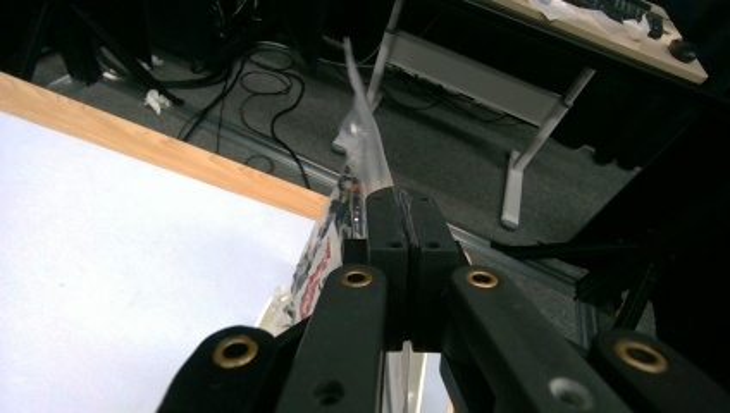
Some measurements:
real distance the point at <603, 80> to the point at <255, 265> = 6 ft
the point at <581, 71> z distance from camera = 4 ft
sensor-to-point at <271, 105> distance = 5 ft
